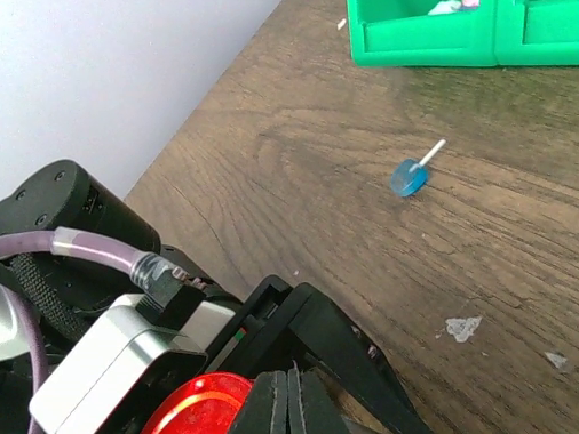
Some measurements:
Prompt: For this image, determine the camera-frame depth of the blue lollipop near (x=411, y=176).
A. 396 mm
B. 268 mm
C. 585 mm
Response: B

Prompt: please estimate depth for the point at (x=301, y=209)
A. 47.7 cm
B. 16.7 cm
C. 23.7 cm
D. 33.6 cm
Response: D

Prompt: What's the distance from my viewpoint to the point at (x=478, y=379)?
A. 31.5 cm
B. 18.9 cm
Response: B

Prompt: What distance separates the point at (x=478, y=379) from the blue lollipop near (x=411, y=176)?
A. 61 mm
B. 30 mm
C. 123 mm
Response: C

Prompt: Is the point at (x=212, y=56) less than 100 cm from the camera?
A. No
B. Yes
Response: B

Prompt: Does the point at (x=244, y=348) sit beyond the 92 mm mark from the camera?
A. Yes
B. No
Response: A

